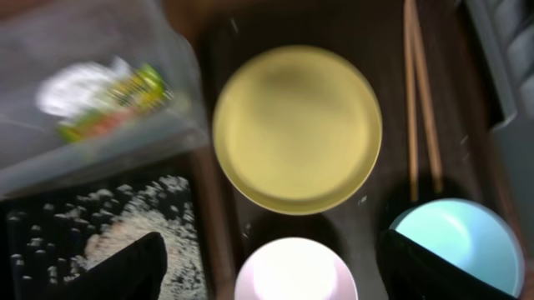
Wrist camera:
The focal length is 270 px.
Q1. Euclidean distance, fingertips → the yellow plate at <297, 122>?
(A) 41.1 cm (B) 72.0 cm (C) 23.4 cm
A1. C

Q2. How far should the end effector advance along its axis to be level with the light-blue bowl at <451, 225>?
(A) 15.4 cm (B) 64.8 cm (C) 31.6 cm
A2. A

Q3. how far sideways is the light-blue bowl at <451, 225> from the tool tip
(A) left: 19.8 cm (B) right: 19.8 cm
A3. B

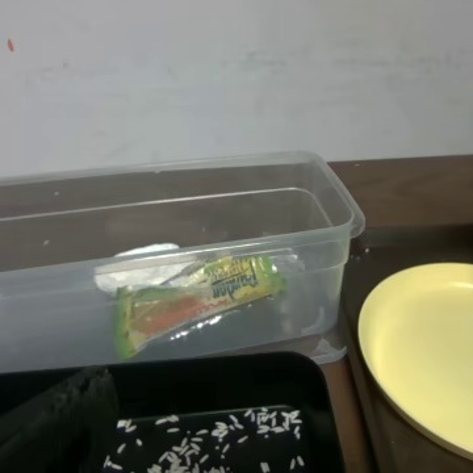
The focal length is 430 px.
Q4. Euclidean distance, fingertips → the yellow plate at <456, 317>?
(A) 82.3 cm (B) 48.4 cm (C) 28.5 cm (D) 16.8 cm
A4. C

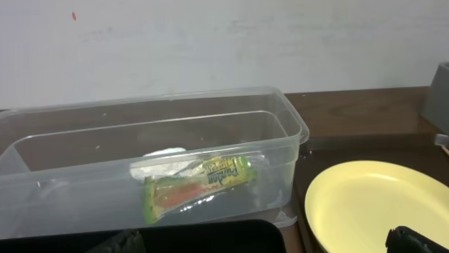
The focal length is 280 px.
Q5. Euclidean distance, fingertips → the yellow plate at <370, 196>?
(A) 68.5 cm (B) 28.5 cm (C) 44.2 cm
A5. B

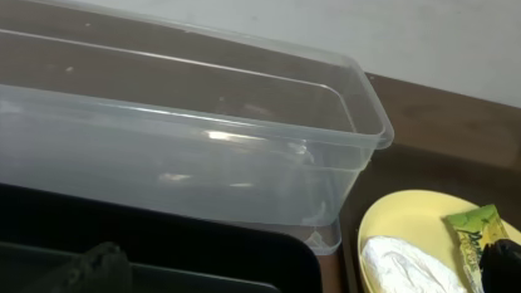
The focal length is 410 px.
Q6. Euclidean distance, fingertips → the white tissue at <416, 283>?
(A) 21.1 cm (B) 37.2 cm
A6. A

